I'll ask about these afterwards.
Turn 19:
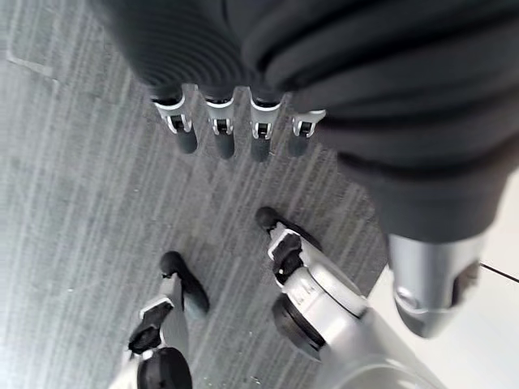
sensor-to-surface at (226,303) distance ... 684 mm
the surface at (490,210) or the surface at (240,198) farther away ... the surface at (240,198)
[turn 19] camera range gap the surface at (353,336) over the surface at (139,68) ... 176 mm
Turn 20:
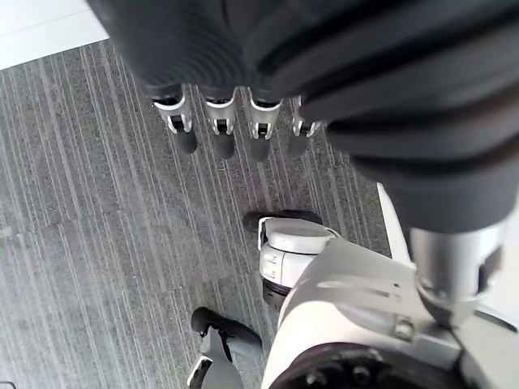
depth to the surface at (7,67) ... 560 mm
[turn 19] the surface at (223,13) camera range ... 51 mm
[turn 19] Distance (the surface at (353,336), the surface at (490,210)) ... 226 mm
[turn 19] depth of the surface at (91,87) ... 553 mm
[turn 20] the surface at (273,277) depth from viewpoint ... 279 mm
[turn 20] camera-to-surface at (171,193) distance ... 595 mm
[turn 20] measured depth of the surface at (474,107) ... 44 mm
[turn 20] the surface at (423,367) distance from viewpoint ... 79 mm
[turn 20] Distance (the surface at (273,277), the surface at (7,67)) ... 763 mm
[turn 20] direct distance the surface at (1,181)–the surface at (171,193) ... 387 mm
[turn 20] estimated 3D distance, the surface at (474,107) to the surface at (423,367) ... 77 mm
